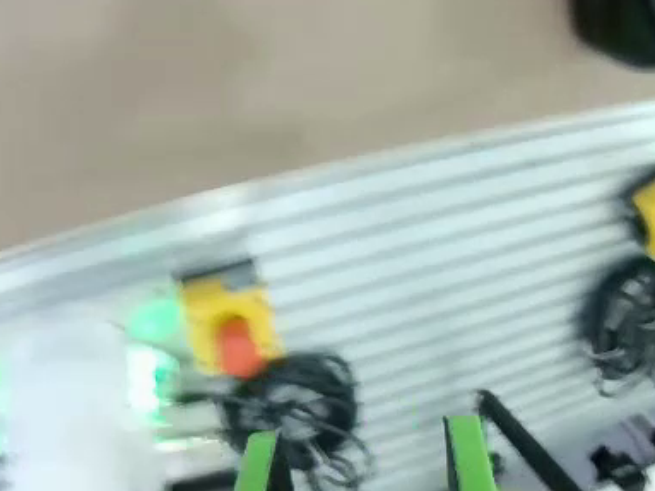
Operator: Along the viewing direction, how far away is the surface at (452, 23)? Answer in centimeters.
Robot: 37.2 cm, roughly.
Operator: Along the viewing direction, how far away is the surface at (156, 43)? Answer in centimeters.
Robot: 33.4 cm, roughly.
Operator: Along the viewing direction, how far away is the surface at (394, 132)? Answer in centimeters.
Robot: 39.4 cm, roughly.
